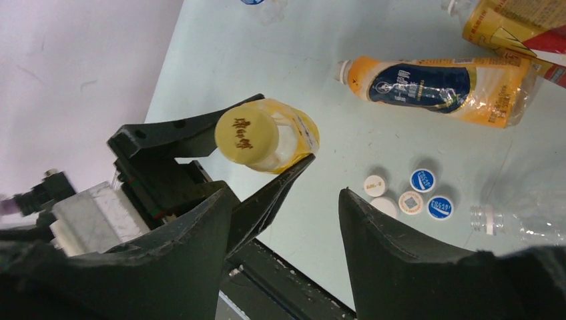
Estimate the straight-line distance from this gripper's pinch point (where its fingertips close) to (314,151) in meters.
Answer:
0.10

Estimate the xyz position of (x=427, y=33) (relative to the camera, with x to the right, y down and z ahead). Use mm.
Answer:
(183, -165, 368)

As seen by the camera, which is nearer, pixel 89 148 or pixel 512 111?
pixel 512 111

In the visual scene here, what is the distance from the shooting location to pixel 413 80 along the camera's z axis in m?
0.32

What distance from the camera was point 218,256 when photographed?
0.397 feet

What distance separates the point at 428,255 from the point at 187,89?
620 mm

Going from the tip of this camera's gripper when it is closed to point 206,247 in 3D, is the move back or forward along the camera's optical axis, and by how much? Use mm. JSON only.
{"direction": "back", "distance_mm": 44}

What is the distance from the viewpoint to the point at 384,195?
0.38 meters

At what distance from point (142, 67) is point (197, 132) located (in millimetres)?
571

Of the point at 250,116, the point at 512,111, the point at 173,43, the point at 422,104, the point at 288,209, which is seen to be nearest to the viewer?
the point at 250,116

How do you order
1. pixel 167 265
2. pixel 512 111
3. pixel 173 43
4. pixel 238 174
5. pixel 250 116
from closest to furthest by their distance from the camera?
1. pixel 167 265
2. pixel 250 116
3. pixel 512 111
4. pixel 238 174
5. pixel 173 43

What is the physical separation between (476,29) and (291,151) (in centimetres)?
26.2

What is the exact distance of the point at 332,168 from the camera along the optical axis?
42.5cm

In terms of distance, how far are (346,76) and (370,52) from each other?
0.226ft

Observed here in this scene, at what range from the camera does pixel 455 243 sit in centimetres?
33.7

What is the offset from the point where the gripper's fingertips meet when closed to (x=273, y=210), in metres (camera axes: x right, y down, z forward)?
(-0.009, 0.027, 0.108)

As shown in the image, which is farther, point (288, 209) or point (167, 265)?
point (288, 209)

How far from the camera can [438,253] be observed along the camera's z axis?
6.7 centimetres

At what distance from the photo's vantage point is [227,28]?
0.56m

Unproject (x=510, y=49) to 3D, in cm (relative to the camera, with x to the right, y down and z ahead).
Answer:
(22.4, -11.1, 28.3)

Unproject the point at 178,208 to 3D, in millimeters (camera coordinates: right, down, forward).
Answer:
(-71, 32, 191)

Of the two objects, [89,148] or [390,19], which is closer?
[390,19]

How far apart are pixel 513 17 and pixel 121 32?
67.6 cm

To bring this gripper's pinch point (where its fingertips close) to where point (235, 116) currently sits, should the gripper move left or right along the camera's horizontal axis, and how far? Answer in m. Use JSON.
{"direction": "left", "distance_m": 0.024}

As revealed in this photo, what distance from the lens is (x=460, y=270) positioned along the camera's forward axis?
0.04 meters

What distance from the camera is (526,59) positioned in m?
0.28

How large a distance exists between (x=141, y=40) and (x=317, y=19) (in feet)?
1.40
